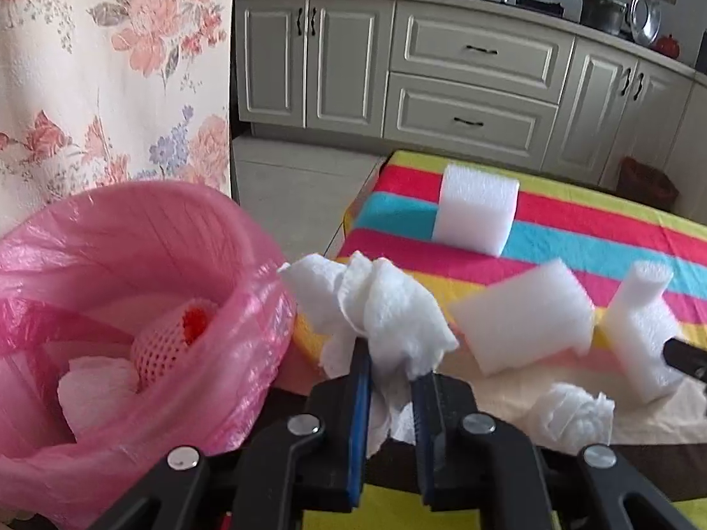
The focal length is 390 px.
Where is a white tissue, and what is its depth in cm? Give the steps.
Position in the image: (476, 209)
Edges: (439, 201), (513, 219)
Apparent size = √((513 - 439)² + (219 - 201)²) = 76 px
Physical size ≈ 6.4 cm
Depth = focal length × physical size / apparent size = 390 × 6.4 / 76 = 32.8 cm
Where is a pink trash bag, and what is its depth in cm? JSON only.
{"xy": [90, 269], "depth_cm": 26.9}
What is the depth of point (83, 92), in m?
0.258
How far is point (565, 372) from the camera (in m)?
0.250
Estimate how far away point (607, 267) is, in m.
0.348
